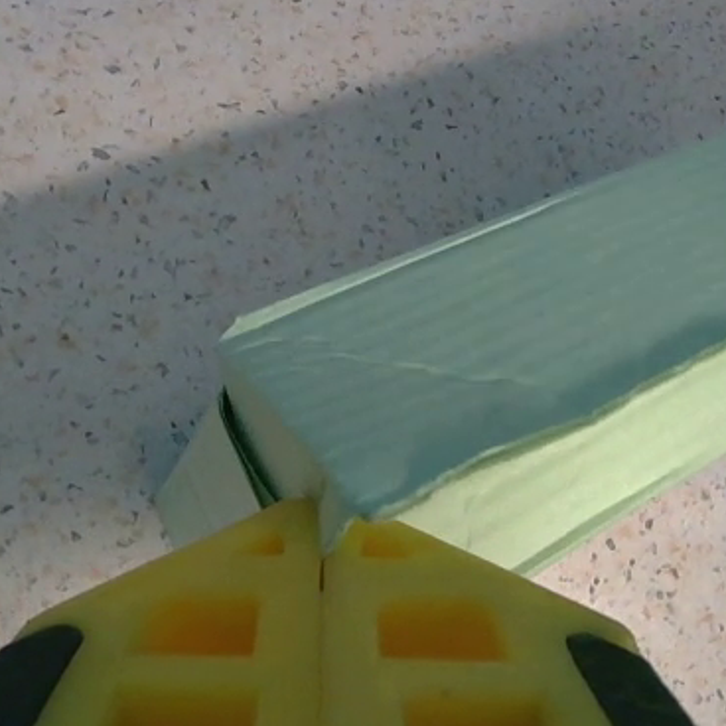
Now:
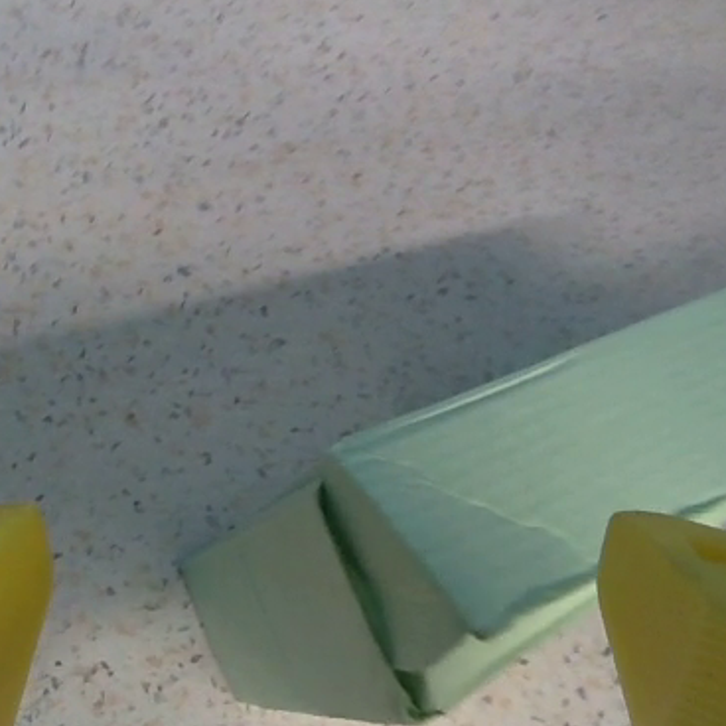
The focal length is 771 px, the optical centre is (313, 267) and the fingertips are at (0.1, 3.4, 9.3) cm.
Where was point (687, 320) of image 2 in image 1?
[725, 145]
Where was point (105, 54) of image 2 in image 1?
out of view
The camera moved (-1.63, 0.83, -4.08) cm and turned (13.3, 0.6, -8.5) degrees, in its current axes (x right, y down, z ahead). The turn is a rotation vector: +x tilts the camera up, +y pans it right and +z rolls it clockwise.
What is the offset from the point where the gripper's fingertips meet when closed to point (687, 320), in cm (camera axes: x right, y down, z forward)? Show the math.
In image 1: (725, 145)
Lens distortion: small
Corrected for the turn = (725, 145) rotated by (-13.3, -0.6, 8.5) degrees = (715, 386)
Shift in y = 386 - 320 = 66 px
Pixels from centre = 386 - 267 = 119 px
Depth = (focal length × move down - pixels from centre × move ahead) / shift = (771 × 0.83 - 119 × (-4.08)) / 66 = (639.93 - (-485.52)) / 66 = 1125.45 / 66 = 17.1 cm
Right of the camera = (x - centre x) × depth / focal length = (687 - 313) × 17.1 / 771 = 8.3 cm
Down from the camera = (y - centre y) × depth / focal length = (320 - 267) × 17.1 / 771 = 1.2 cm
From the fingertips = (right, down, depth) - fingertips = (8.3, 1.2, 17.1) - (0.1, 3.4, 9.3) = (8.2, -2.2, 7.8) cm
Is that point where the fingertips would close? no
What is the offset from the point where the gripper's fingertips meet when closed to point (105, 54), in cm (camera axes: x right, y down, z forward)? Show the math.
In image 1: out of view, so can't triangulate
Depth by eye ≈ 27.7 cm
Right of the camera = (x - centre x) × depth / focal length = (105 - 313) × 27.7 / 771 = -7.5 cm
Down from the camera = (y - centre y) × depth / focal length = (54 - 267) × 27.7 / 771 = -7.7 cm
From the fingertips = (right, down, depth) - fingertips = (-7.5, -7.7, 27.7) - (0.1, 3.4, 9.3) = (-7.6, -11.1, 18.4) cm
Is that point where the fingertips would close? no
